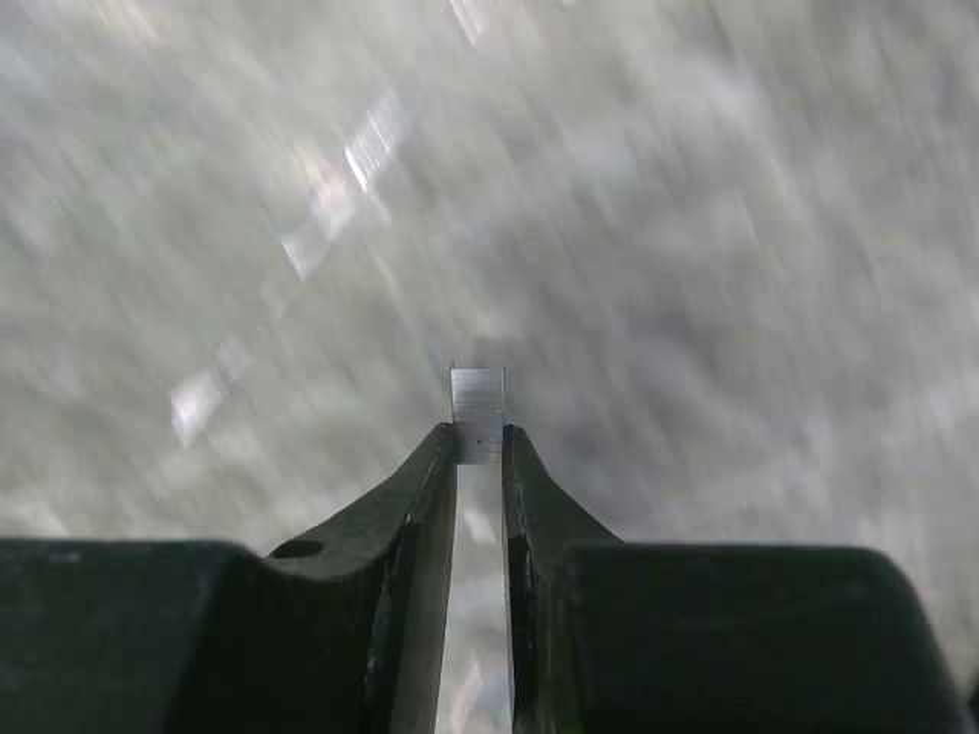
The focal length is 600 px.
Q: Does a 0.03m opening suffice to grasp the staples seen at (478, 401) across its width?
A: yes
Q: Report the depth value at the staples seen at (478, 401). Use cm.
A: 14.6cm
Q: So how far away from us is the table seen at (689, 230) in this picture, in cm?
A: 14.3cm
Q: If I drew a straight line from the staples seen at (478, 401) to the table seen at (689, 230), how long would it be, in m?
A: 0.065m
